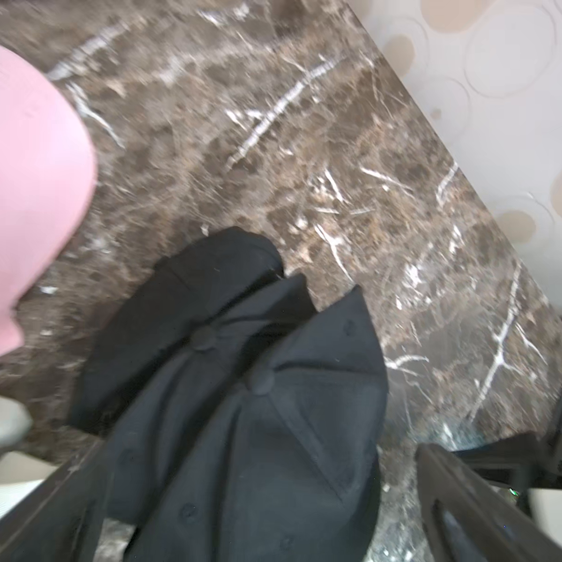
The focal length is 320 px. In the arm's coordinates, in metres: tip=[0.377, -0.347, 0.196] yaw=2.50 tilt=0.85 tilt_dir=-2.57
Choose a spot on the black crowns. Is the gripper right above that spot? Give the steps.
Black crowns: pixel (243, 389)
Where the gripper would land: (207, 428)
Gap right in the picture ~ 0.018 m
Gap up in the picture ~ 0.017 m
Picture right, in the arm's axes = (cos(yaw), sin(yaw)) = (cos(2.50), sin(2.50)) = (-0.801, 0.598)
Picture up, in the arm's axes = (-sin(yaw), cos(yaw)) = (-0.598, -0.801)
Move = gap right * picture right + gap up * picture up = 0.018 * (-0.801, 0.598) + 0.017 * (-0.598, -0.801) = (-0.025, -0.003) m
Goal = tip + move = (0.377, -0.347) + (-0.025, -0.003) = (0.352, -0.350) m
Distance to move = sqrt((-0.025)**2 + (-0.003)**2) = 0.025 m
Lined up (within 0.02 m)? 0.025 >= 0.02, so no
